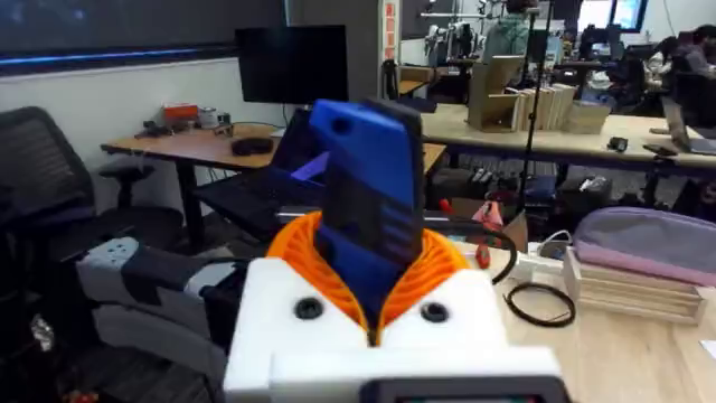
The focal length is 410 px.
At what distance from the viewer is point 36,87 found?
167.4 cm

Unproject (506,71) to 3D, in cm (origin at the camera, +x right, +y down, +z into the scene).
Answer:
(72.1, -62.6, 205.8)

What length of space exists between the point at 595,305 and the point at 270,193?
743 millimetres

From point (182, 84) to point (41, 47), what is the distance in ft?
2.178

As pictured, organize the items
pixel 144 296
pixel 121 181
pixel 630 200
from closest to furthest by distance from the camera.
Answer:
pixel 144 296 → pixel 121 181 → pixel 630 200

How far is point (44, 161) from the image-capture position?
5.180 ft

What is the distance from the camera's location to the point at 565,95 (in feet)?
6.876

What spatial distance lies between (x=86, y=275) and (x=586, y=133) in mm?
2260

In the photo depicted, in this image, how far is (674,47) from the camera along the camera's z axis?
203.81 inches

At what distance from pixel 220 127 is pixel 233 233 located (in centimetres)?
68.6

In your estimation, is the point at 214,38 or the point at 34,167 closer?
the point at 34,167

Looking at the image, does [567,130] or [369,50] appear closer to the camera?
[567,130]

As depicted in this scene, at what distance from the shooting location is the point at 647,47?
531.2 cm

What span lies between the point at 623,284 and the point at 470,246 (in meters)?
0.273

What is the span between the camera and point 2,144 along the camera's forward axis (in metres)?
1.471

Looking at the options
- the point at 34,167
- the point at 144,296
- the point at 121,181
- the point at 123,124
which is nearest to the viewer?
the point at 144,296

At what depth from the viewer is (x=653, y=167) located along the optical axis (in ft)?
5.833

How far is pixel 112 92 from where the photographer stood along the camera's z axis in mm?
1937

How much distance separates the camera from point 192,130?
82.02 inches

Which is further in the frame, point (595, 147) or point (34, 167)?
point (595, 147)

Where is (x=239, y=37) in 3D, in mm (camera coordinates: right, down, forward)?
(-564, -726, 1879)

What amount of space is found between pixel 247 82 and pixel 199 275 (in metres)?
1.737

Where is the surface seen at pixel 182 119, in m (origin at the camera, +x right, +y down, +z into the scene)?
(-0.924, -0.392, 2.103)
